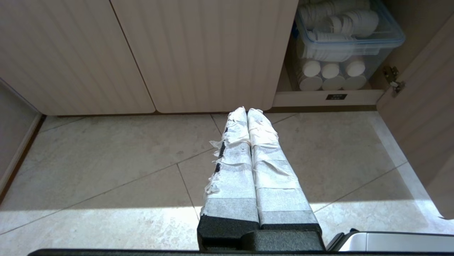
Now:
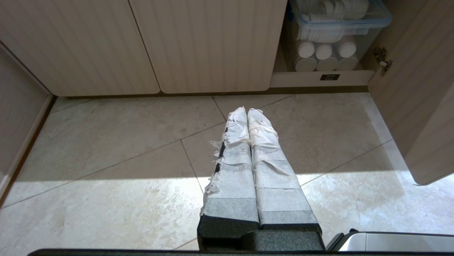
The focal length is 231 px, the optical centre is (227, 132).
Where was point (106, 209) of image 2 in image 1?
[96, 242]
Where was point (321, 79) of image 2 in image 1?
[327, 98]
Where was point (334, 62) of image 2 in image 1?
[341, 81]
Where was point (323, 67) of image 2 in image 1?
[329, 85]
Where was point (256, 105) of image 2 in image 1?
hidden
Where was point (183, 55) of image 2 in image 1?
[179, 76]
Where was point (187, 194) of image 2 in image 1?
[183, 226]
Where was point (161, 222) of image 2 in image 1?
out of view
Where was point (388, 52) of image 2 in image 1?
[400, 73]
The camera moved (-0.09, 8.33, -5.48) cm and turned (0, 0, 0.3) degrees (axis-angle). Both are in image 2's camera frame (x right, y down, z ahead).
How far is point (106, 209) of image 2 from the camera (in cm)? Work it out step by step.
Same point in image 1: (96, 242)
Lens distortion: small
Without the rotation = (96, 242) rotated by (0, 0, -0.3) degrees = (97, 243)
Parallax in y = 243 − 209 = 34 px
Pixels from centre = 243 − 132 = 111 px
Depth = (focal length × move down − pixels from centre × move ahead) ÷ parallax = (231 × 8.33 − 111 × (-5.48)) ÷ 34 = (1924.23 − (-608.28)) ÷ 34 = 2532.51 ÷ 34 = 74.5 cm
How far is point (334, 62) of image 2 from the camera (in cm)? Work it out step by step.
Same point in image 1: (341, 81)
Lens distortion: small
Without the rotation = (341, 81) rotated by (0, 0, -0.3) degrees = (341, 80)
Parallax in y = 80 − 62 = 18 px
Pixels from centre = 80 − 132 = -52 px
Depth = (focal length × move down − pixels from centre × move ahead) ÷ parallax = (231 × 8.33 − (-52) × (-5.48)) ÷ 18 = (1924.23 − 284.96) ÷ 18 = 1639.27 ÷ 18 = 91.1 cm
